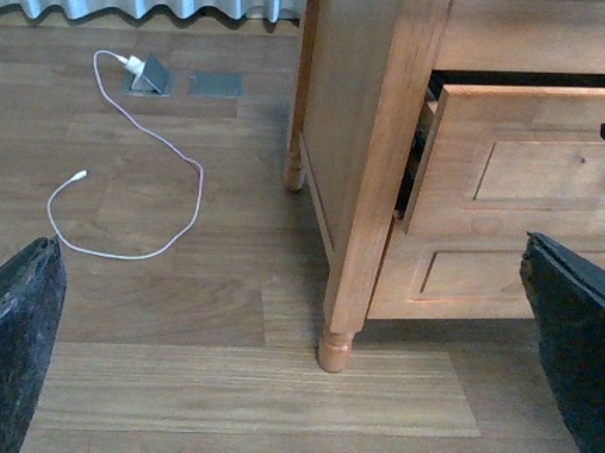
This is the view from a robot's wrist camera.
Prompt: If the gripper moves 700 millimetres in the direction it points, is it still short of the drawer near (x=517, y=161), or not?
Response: no

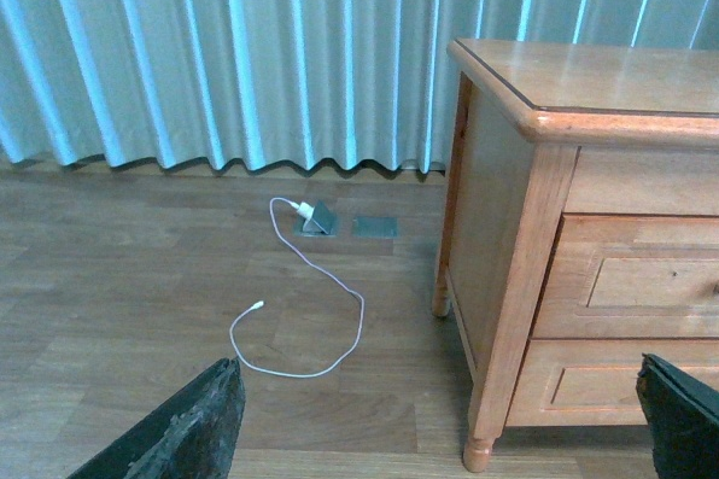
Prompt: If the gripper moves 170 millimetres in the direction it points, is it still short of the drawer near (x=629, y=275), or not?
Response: yes

